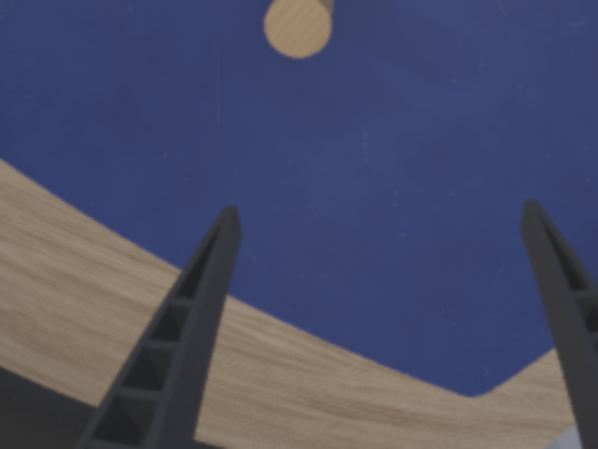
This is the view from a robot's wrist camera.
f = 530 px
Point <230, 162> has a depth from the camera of 298 mm.
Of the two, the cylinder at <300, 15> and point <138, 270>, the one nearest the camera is the cylinder at <300, 15>.
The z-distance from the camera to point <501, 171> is 289 mm.
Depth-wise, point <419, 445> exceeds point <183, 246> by 169 mm.
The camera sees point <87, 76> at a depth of 269 mm.
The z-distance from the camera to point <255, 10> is 240 mm.
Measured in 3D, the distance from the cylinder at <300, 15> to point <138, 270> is 235 mm.
